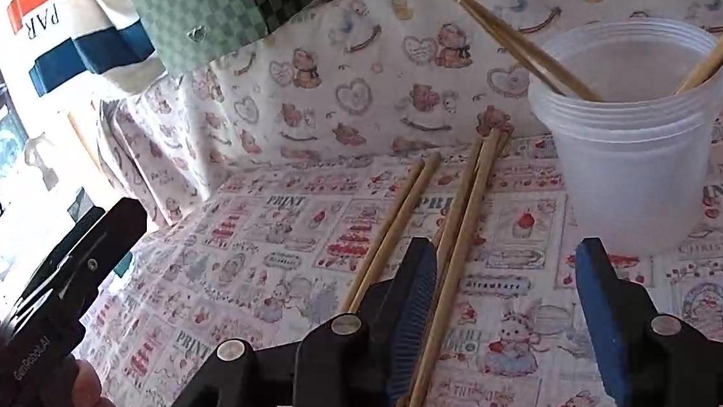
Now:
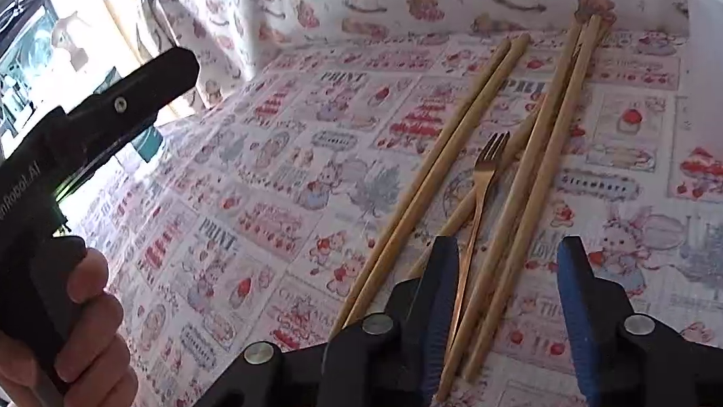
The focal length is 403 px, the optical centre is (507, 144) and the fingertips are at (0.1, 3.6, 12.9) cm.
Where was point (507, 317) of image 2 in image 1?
[428, 399]
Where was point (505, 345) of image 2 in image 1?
out of view
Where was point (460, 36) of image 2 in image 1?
[382, 157]
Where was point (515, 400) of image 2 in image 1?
out of view
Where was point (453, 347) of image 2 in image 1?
out of view
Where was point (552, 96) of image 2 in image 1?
[455, 212]
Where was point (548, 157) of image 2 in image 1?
[453, 266]
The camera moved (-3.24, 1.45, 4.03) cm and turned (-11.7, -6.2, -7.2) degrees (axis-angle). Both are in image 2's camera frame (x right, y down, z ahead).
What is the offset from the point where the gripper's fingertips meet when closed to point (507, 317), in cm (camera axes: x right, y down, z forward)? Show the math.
Same point in image 1: (428, 399)
Lens distortion: too large to triangulate
Depth ~ 15.1 cm
Right of the camera ~ 0.0 cm
Down from the camera ~ 6.9 cm
From the fingertips = (right, down, depth) - fingertips = (0.0, 6.9, 15.1) - (0.1, 3.6, 12.9) = (-0.1, 3.3, 2.2) cm
If I closed now, would that point be between the fingertips? no
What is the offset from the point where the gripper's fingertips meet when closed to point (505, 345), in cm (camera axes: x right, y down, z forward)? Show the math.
Same point in image 1: out of view, so can't triangulate
Depth ~ 14.3 cm
Right of the camera ~ -0.1 cm
Down from the camera ~ 7.8 cm
From the fingertips = (right, down, depth) - fingertips = (-0.1, 7.8, 14.3) - (0.1, 3.6, 12.9) = (-0.2, 4.2, 1.4) cm
If I closed now, would that point be between the fingertips? no
